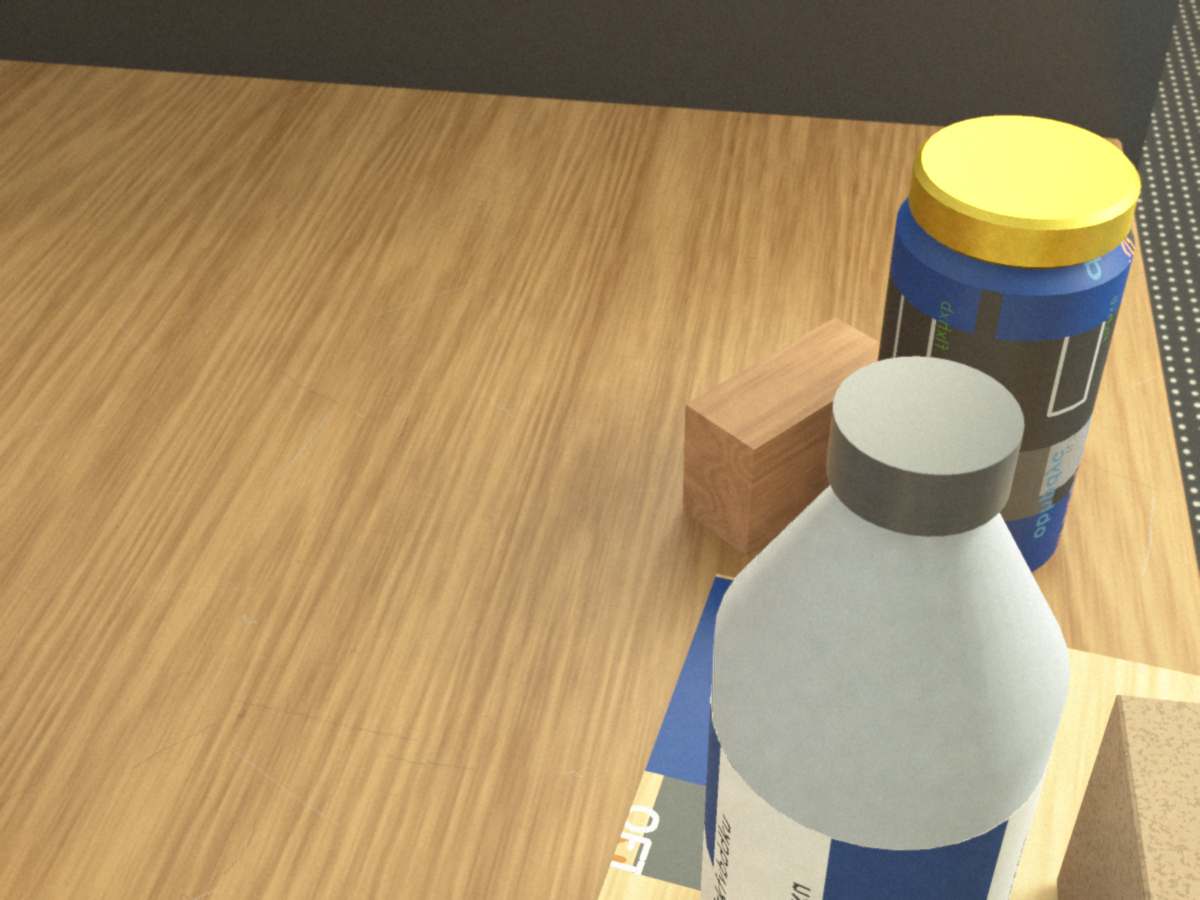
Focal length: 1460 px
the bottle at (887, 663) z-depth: 240 millimeters
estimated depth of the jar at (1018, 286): 377 millimeters
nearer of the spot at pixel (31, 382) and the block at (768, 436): The block at (768, 436)
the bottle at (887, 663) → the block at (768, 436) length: 204 millimeters
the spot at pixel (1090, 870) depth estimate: 335 millimeters
